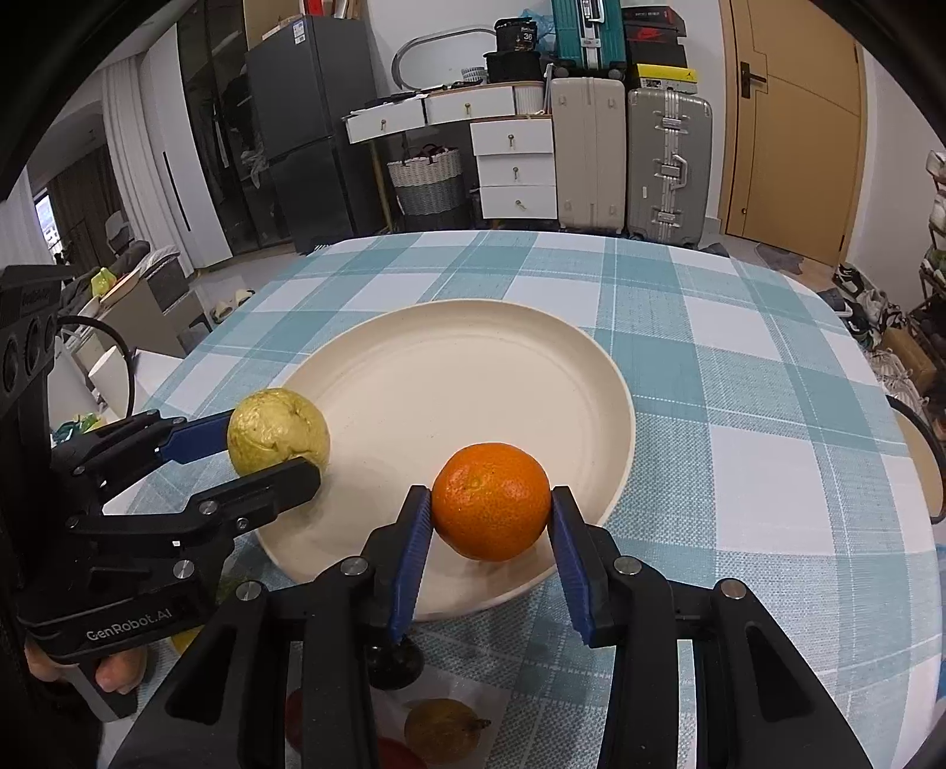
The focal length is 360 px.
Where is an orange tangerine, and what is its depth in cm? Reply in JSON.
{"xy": [489, 499], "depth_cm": 10.5}
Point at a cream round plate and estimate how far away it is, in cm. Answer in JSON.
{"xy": [449, 378], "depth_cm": 21.3}
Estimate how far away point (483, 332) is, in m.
0.231
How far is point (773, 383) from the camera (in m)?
0.190
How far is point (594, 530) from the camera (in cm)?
9.6
